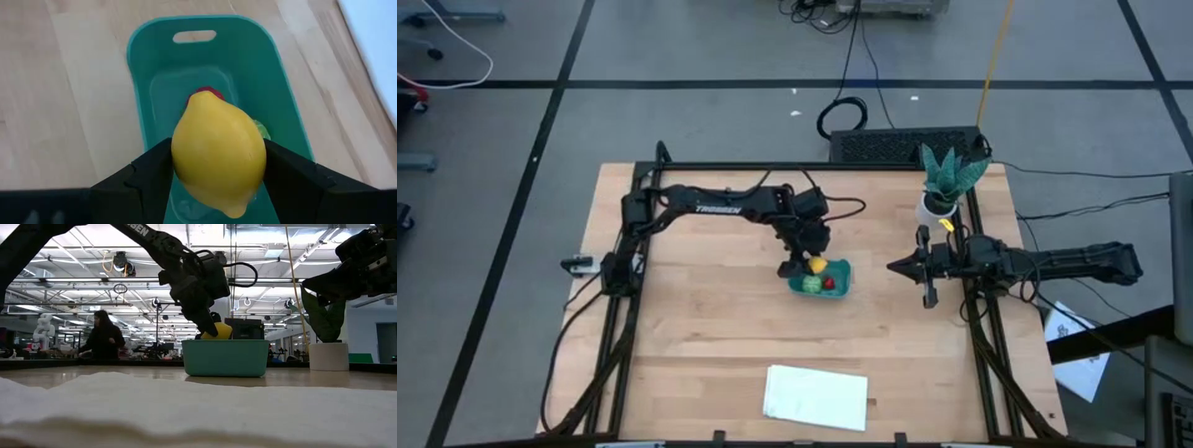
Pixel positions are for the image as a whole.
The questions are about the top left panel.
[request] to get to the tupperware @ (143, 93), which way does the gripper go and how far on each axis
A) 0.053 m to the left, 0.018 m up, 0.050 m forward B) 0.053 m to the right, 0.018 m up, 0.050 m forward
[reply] A
